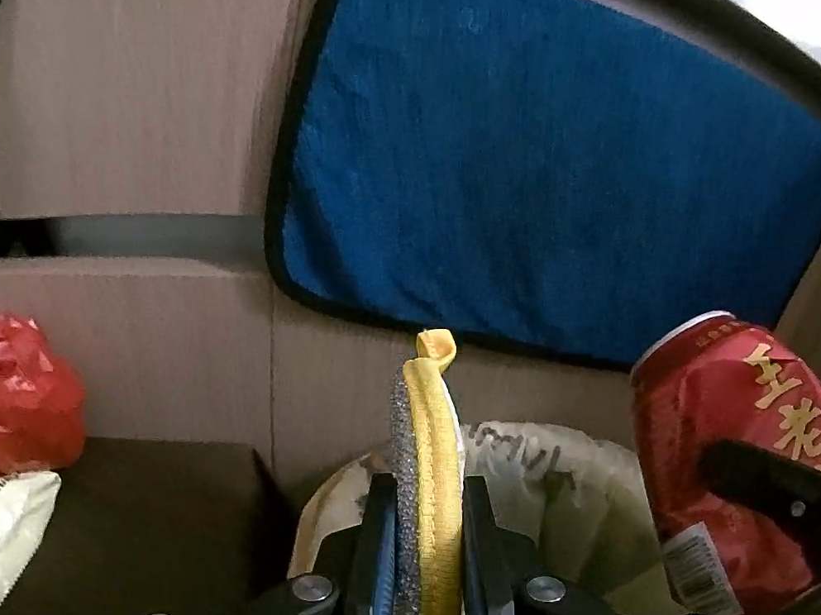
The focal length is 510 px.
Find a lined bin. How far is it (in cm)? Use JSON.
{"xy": [598, 468], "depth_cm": 30.2}
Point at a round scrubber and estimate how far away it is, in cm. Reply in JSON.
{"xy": [430, 450], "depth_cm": 10.4}
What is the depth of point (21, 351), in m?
0.188
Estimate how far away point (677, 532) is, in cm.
15.2
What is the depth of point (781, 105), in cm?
22.2
